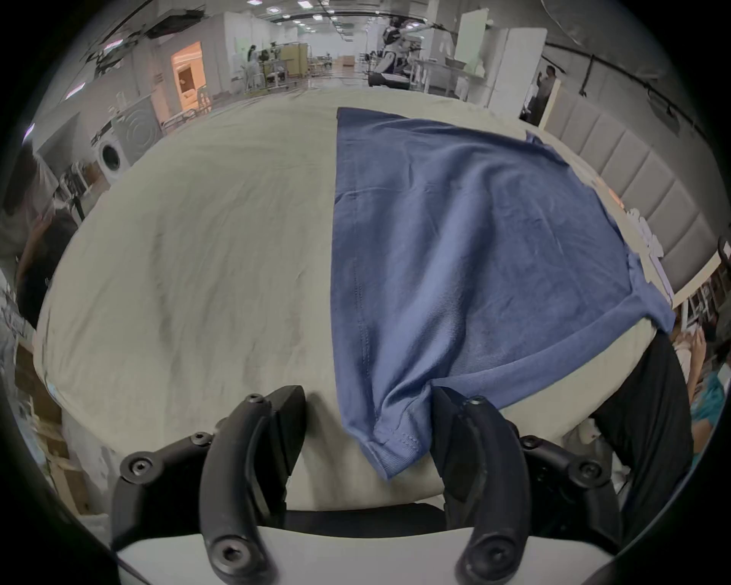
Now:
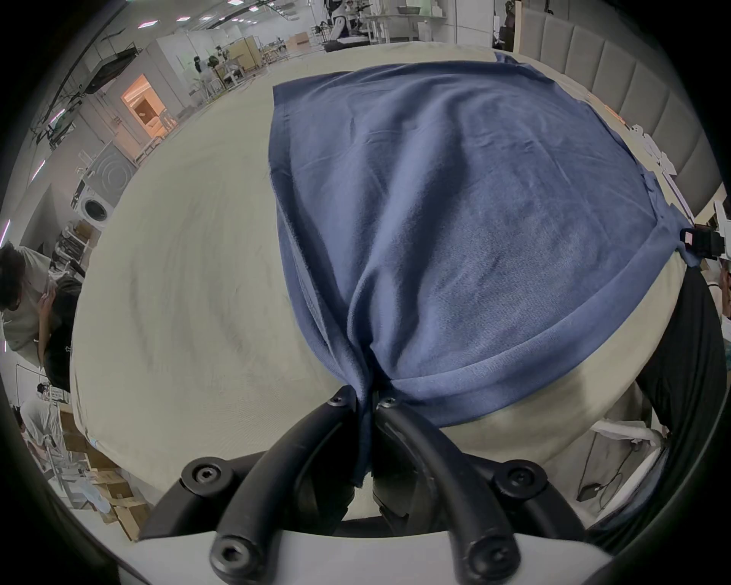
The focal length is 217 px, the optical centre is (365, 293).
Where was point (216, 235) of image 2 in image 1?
[274, 225]
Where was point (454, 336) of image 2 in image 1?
[470, 353]
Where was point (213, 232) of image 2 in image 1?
[270, 220]
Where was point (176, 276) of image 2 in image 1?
[219, 249]
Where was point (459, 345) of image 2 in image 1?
[472, 361]
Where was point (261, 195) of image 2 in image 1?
[326, 205]
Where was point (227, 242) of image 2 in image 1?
[287, 234]
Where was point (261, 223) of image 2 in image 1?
[326, 229]
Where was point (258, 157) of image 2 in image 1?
[320, 169]
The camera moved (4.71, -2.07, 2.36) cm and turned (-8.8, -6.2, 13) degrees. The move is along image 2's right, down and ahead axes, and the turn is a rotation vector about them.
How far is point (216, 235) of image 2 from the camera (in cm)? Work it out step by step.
In image 1: (274, 225)
Lens distortion: too large to triangulate
Depth by eye: about 14.5 cm
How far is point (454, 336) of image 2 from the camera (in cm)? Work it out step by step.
In image 1: (470, 353)
Lens distortion: too large to triangulate
Depth by eye: about 11.1 cm
